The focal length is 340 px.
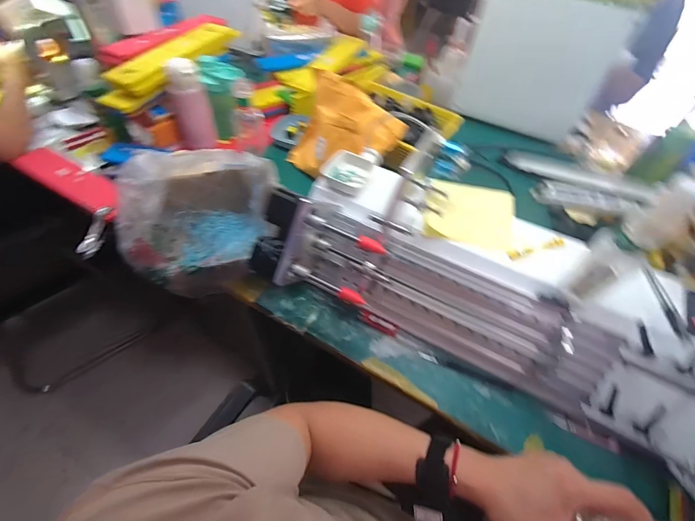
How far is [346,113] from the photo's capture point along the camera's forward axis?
73.5 cm

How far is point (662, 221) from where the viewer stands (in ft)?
1.238

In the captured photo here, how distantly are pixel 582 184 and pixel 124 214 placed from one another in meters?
1.012

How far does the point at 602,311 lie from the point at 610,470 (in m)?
0.228

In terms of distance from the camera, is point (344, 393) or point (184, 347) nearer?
point (344, 393)

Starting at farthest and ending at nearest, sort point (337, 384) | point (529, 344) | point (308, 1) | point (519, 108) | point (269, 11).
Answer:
point (308, 1), point (269, 11), point (519, 108), point (337, 384), point (529, 344)

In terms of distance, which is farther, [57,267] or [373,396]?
[57,267]

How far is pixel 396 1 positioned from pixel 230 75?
1109 millimetres

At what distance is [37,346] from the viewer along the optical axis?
115.9 cm

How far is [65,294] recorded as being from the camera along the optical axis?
3.845 feet

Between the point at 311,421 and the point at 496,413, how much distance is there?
11.81 inches

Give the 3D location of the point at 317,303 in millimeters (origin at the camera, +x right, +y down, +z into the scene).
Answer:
(-55, 80, 638)

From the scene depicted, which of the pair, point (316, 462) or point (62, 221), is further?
point (62, 221)

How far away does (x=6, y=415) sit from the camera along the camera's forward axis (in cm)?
112.1

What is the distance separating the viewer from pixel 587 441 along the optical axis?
51.8 cm

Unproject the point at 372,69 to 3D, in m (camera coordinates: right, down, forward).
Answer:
(0.080, -0.610, 1.097)

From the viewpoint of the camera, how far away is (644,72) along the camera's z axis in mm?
1108

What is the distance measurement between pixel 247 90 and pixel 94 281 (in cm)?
97.7

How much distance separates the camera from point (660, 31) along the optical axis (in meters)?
1.061

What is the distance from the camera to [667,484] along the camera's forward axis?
1.538ft

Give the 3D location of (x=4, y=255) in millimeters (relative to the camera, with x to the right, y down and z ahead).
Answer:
(-916, -12, 917)

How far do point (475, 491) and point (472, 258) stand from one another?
0.327 metres

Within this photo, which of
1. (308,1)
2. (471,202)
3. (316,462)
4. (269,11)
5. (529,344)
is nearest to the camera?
(316,462)
